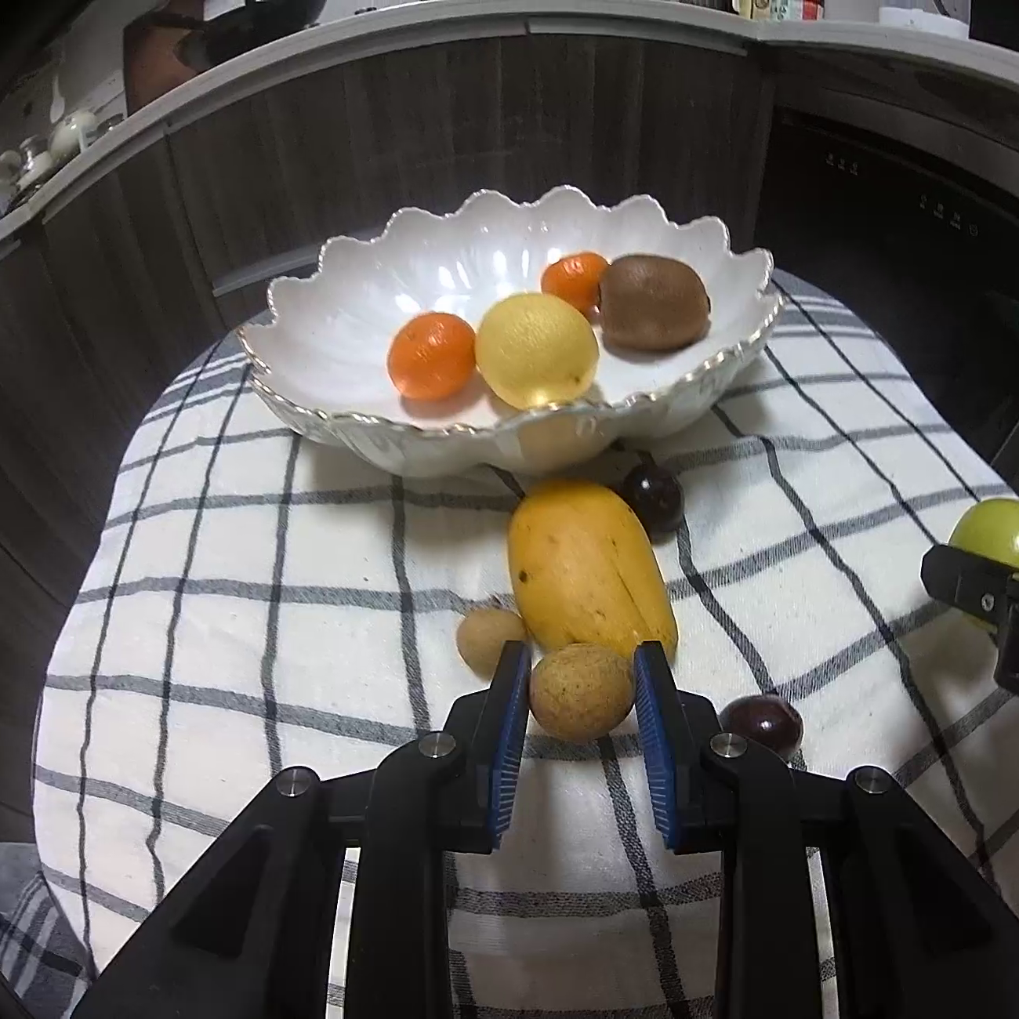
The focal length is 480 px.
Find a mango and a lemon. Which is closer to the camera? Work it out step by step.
Mango: pixel (585, 571), depth ≈ 14.5 cm
Lemon: pixel (537, 352), depth ≈ 19.2 cm
Comparison: 14.5 < 19.2
Closer to the camera: mango
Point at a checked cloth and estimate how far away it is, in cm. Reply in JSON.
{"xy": [275, 596], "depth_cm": 17.1}
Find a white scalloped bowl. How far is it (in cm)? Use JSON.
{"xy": [319, 362], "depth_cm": 22.8}
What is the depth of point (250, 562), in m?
0.180
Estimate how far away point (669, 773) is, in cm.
7.2
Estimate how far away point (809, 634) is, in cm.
16.5
